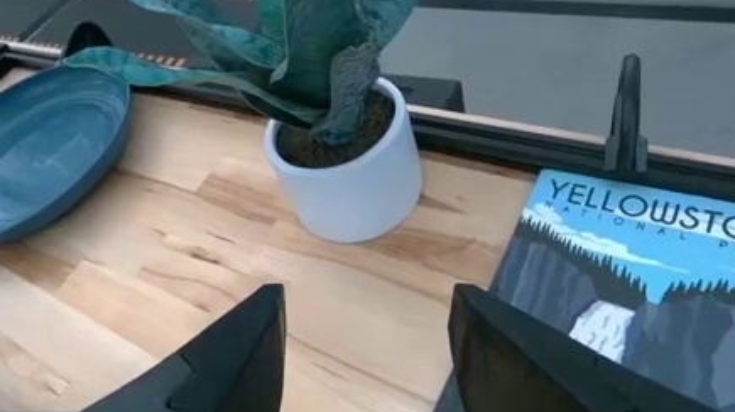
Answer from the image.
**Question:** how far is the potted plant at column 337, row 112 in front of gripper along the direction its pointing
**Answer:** 22.0 cm

